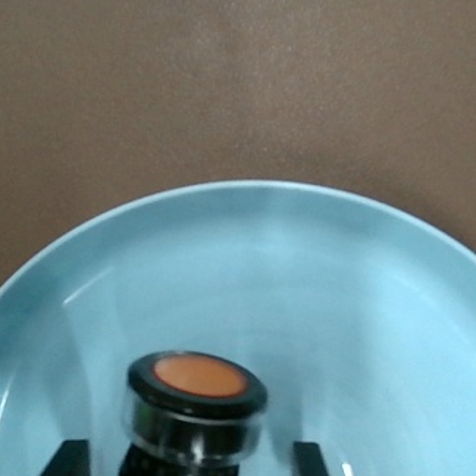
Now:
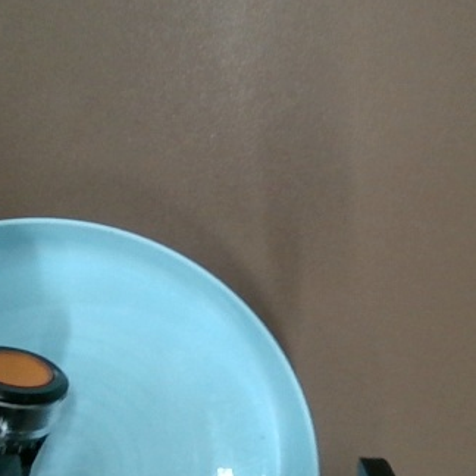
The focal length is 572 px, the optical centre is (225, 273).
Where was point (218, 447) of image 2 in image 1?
[448, 451]
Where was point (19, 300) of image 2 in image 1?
[180, 293]
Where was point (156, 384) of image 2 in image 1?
[360, 378]
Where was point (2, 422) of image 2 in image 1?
[194, 444]
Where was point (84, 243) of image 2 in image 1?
[254, 210]
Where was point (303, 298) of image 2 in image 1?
out of view
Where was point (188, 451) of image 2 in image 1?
[410, 460]
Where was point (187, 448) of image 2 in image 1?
[408, 456]
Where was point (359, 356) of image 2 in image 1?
out of view
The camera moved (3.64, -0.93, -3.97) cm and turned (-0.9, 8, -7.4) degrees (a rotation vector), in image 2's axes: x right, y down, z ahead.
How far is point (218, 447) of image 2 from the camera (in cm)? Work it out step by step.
In image 1: (448, 451)
Lens distortion: small
Corrected for the turn = (448, 451) rotated by (0.9, -8, 7.4) degrees = (337, 455)
Parallax in x = 337 - 218 = 119 px
Pixels from centre = 337 - 225 = 112 px
Depth = (focal length * move right - pixels from centre * move ahead) / parallax = (572 * 3.64 - 112 * (-3.97)) / 119 = (2082.08 - (-444.64)) / 119 = 2526.72 / 119 = 21.2 cm
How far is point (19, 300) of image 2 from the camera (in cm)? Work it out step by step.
In image 1: (180, 293)
Lens distortion: small
Corrected for the turn = (180, 293) rotated by (0.9, -8, 7.4) degrees = (97, 273)
Parallax in x = 97 - 19 = 78 px
Pixels from centre = 97 - 225 = -128 px
Depth = (focal length * move right - pixels from centre * move ahead) / parallax = (572 * 3.64 - (-128) * (-3.97)) / 78 = (2082.08 - 508.16) / 78 = 1573.92 / 78 = 20.2 cm
